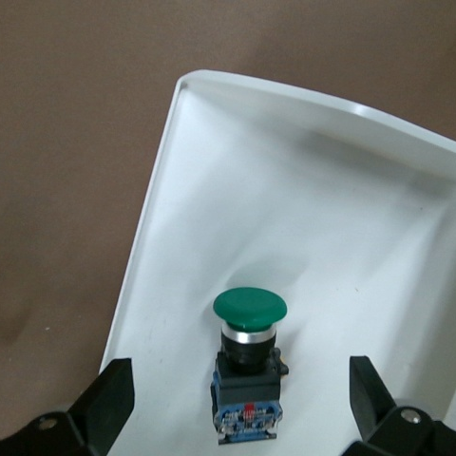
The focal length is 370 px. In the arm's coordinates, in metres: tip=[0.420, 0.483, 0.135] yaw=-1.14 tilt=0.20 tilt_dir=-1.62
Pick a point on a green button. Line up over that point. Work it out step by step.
Green button: at (249, 309)
Spot straight below the gripper: (236, 341)
Gap right in the image: about 0.007 m
Gap up in the image: about 0.015 m
Image right, in the arm's axes = (cos(yaw), sin(yaw)) = (cos(-1.14), sin(-1.14)) = (0.418, -0.909)
Image up, in the arm's axes = (-sin(yaw), cos(yaw)) = (0.909, 0.418)
Move = gap right * image right + gap up * image up = 0.007 * (0.418, -0.909) + 0.015 * (0.909, 0.418) = (0.017, 0.000) m
Goal = tip + move = (0.420, 0.483) + (0.017, 0.000) = (0.437, 0.483) m
Length of the move = sqrt(0.017^2 + 0.000^2) = 0.017 m
Lined up to begin with (within 0.02 m)? 0.017 < 0.02, so yes
